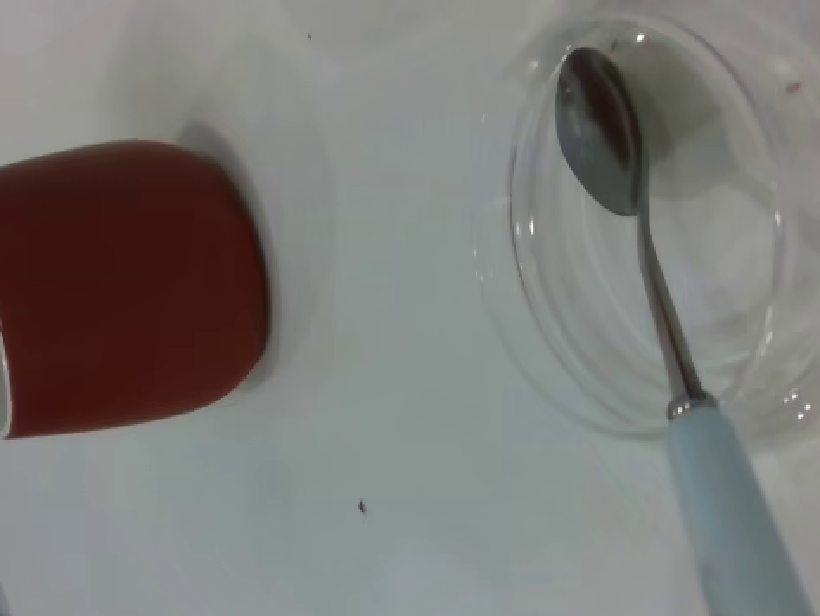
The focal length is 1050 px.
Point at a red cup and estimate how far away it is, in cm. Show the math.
Position in the image: (101, 269)
Edge pixels: (75, 149), (129, 422)
Span in the image = √((129 − 75)² + (422 − 149)²) = 278 px
True span ≈ 8.8 cm
Depth = focal length × true span ÷ span in the image = 1050 × 8.8 ÷ 278 = 33.2 cm
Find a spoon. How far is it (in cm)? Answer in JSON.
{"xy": [758, 601], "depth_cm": 11.6}
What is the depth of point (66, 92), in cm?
46.2
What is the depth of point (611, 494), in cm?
23.2
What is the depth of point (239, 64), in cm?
32.5
